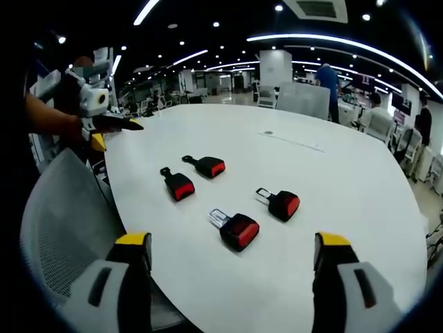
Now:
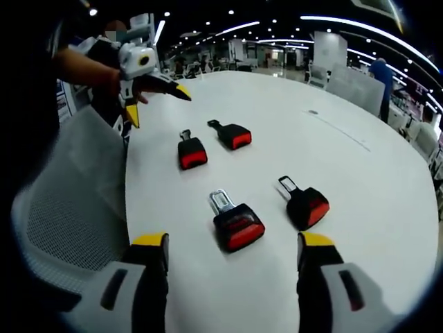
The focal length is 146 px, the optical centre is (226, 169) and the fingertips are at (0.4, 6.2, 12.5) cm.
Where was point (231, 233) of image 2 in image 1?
[237, 235]
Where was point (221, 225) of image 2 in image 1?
[227, 233]
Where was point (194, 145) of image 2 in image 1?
[181, 179]
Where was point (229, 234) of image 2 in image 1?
[236, 236]
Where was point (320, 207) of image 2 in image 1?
[293, 201]
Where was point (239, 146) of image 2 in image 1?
[216, 174]
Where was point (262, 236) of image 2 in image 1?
[259, 231]
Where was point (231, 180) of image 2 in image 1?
[219, 201]
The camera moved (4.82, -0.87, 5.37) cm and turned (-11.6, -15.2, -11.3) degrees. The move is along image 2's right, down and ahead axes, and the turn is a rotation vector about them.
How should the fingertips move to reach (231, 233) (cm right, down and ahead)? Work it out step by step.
Match in image 1: (237, 235)
Lens distortion: small
Corrected for the turn = (237, 235) rotated by (11.6, 15.2, 11.3) degrees = (265, 209)
Shift in x = 265 - 231 = 34 px
Pixels from centre = 265 - 226 = 39 px
Depth = (focal length × move right - pixels from centre × move ahead) / shift = (146 × 4.82 - 39 × 5.37) / 34 = (703.72 - 209.43) / 34 = 494.29 / 34 = 14.5 cm
Right of the camera ≈ 0.5 cm
Down from the camera ≈ 6.8 cm
From the fingertips = (right, down, depth) - fingertips = (0.5, 6.8, 14.5) - (0.4, 6.2, 12.5) = (0.1, 0.6, 2.0) cm
Would the fingertips close on that exact spot? no
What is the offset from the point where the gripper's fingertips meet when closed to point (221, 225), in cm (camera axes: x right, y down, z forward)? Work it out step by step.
Match in image 1: (227, 233)
Lens distortion: small
Corrected for the turn = (227, 233) rotated by (11.6, 15.2, 11.3) degrees = (256, 204)
Shift in x = 256 - 221 = 35 px
Pixels from centre = 256 - 226 = 30 px
Depth = (focal length × move right - pixels from centre × move ahead) / shift = (146 × 4.82 - 30 × 5.37) / 35 = (703.72 - 161.1) / 35 = 542.62 / 35 = 15.5 cm
Right of the camera ≈ -0.5 cm
Down from the camera ≈ 6.2 cm
From the fingertips = (right, down, depth) - fingertips = (-0.5, 6.2, 15.5) - (0.4, 6.2, 12.5) = (-0.9, 0.0, 3.0) cm
Would the fingertips close on that exact spot? no
